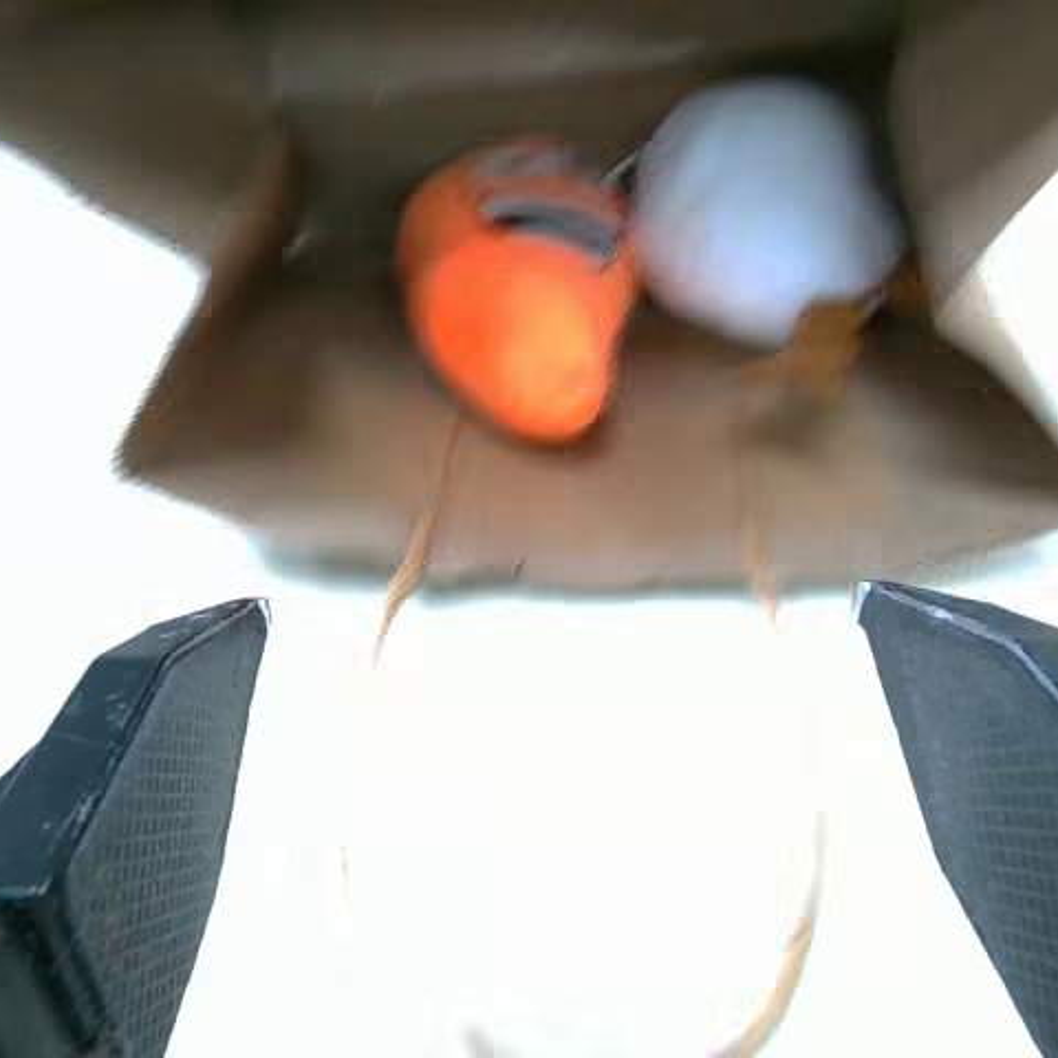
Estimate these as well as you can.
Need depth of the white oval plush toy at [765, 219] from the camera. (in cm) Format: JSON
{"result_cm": 20.5}

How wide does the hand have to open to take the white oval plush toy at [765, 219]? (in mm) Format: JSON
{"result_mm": 57}

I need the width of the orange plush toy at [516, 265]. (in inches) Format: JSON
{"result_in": 2.2}

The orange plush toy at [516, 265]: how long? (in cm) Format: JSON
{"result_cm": 7.9}

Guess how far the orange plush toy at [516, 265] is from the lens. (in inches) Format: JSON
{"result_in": 7.9}

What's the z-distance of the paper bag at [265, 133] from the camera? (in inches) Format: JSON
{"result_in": 8.8}

